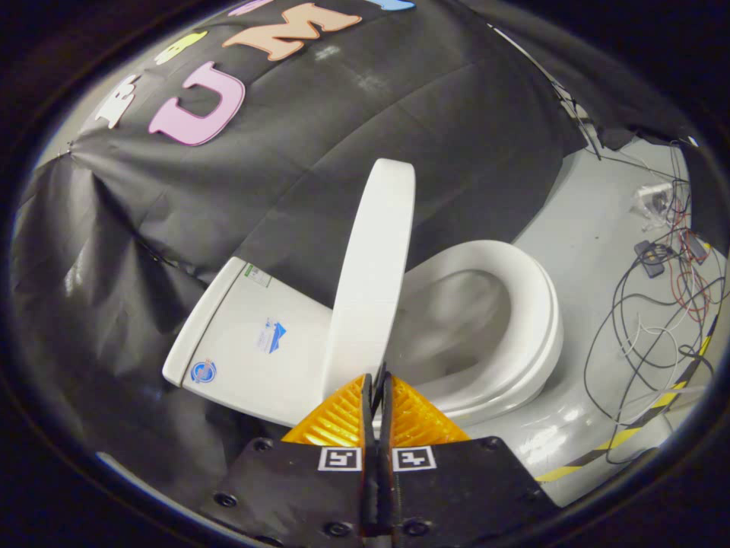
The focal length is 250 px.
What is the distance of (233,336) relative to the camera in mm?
369

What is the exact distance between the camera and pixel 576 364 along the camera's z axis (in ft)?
1.133

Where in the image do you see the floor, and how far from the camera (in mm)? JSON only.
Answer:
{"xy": [588, 228], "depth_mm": 524}

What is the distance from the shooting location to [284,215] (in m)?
0.621

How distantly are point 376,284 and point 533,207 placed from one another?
2.716ft

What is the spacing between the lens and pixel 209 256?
2.082ft

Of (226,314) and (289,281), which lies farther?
(289,281)

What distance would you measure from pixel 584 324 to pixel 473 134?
2.052 feet

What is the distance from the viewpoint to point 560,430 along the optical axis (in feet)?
0.871

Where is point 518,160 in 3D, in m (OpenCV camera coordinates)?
(0.463, -0.412, 0.586)

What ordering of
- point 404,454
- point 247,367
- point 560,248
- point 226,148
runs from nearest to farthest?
point 404,454 → point 247,367 → point 226,148 → point 560,248

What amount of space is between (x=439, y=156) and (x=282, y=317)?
586 mm

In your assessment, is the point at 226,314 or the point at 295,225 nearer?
the point at 226,314

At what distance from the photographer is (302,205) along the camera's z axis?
0.613m

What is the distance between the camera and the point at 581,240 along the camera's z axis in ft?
1.725

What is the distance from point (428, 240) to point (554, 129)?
0.715m

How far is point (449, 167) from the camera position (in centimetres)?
58.8

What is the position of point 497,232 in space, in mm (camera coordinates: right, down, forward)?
(422, -157, 710)
